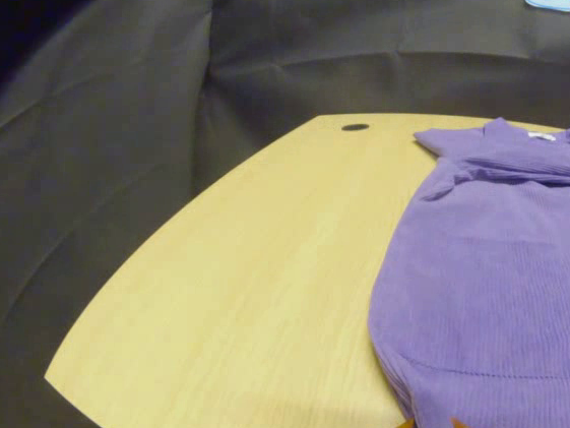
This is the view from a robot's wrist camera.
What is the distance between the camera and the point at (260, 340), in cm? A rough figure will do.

I'd estimate 22 cm.

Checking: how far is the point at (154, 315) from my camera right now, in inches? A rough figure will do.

I'd estimate 11 in.

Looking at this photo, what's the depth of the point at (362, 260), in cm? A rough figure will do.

I'd say 27 cm.

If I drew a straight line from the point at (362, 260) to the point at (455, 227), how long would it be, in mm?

roughly 96 mm

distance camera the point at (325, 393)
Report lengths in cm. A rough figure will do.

Its depth is about 17 cm.

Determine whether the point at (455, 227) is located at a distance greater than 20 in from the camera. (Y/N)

N

